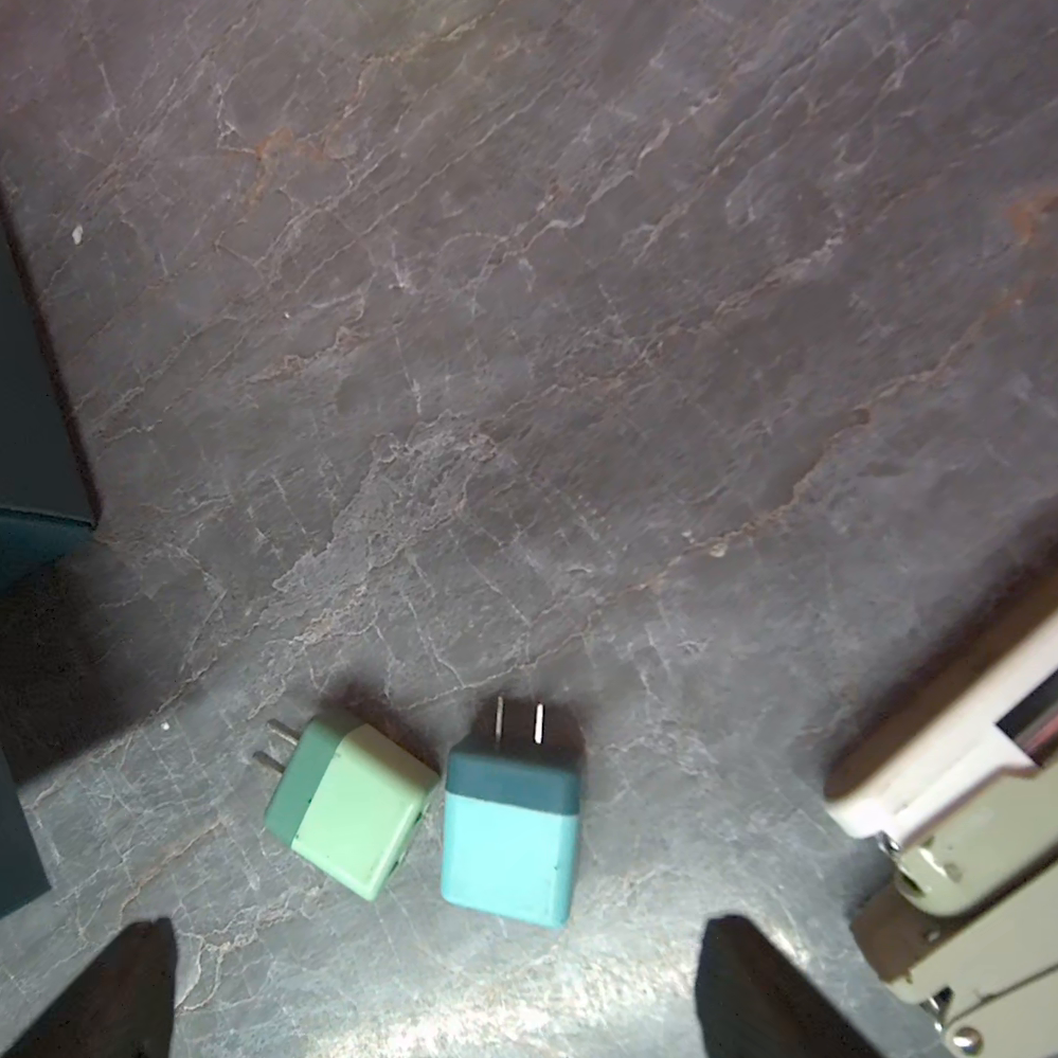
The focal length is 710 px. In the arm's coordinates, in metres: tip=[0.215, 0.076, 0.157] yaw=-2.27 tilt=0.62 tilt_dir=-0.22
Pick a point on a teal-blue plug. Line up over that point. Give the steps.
Teal-blue plug: at (513, 779)
Spot straight below the gripper: (562, 779)
Error right in the picture: about -0.014 m
Error up in the picture: about -0.002 m
Picture right, in the arm's axes = (cos(yaw), sin(yaw)) = (cos(-2.27), sin(-2.27)) = (-0.644, -0.765)
Picture up, in the arm's axes = (-sin(yaw), cos(yaw)) = (0.765, -0.644)
Move = error right * picture right + error up * picture up = -0.014 * (-0.644, -0.765) + (-0.002) * (0.765, -0.644) = (0.007, 0.012) m
Goal = tip + move = (0.215, 0.076) + (0.007, 0.012) = (0.222, 0.088) m
Length of the move = sqrt(0.007^2 + 0.012^2) = 0.014 m
Lined up already (within 0.02 m)? 0.014 < 0.02, so yes
